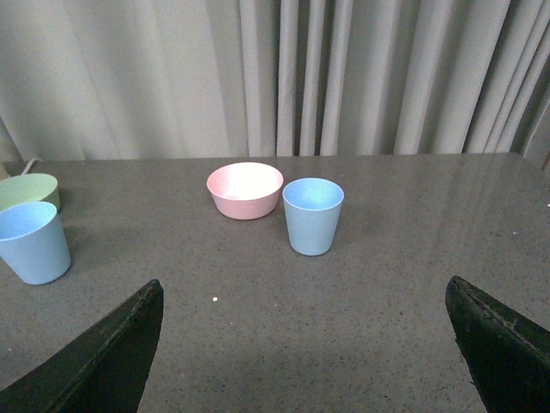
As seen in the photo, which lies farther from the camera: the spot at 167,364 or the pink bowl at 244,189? The pink bowl at 244,189 is more distant.
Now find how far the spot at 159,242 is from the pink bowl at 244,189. About 0.175 metres apart.
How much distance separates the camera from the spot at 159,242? 0.488 metres or so.
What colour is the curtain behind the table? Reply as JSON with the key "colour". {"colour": "white"}
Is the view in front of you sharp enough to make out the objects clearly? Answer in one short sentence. Yes, the objects are in clear focus.
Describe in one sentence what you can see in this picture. Light blue cups, a pink bowl and a pale green bowl stand on a dark tabletop in front of a pale curtain, with the dark gripper fingers visible at the lower edges.
